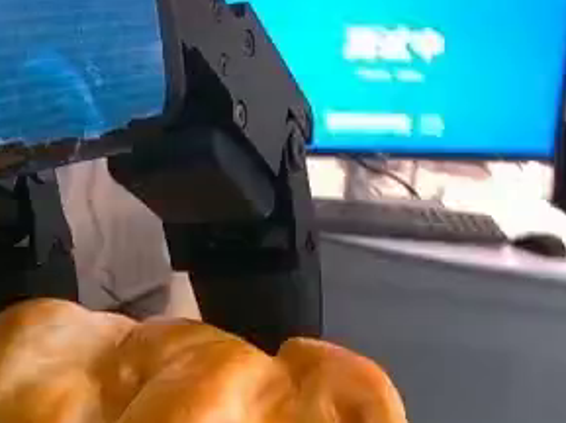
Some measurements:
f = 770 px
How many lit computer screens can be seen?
There is one lit computer screen.
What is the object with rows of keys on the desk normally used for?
It is a keyboard, normally used for typing into a computer.
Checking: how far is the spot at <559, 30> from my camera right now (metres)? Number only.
1.185
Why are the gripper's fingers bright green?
The gripper's fingers aren't green; they are black.
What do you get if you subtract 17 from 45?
Subtracting 17 from 45 gives 28.
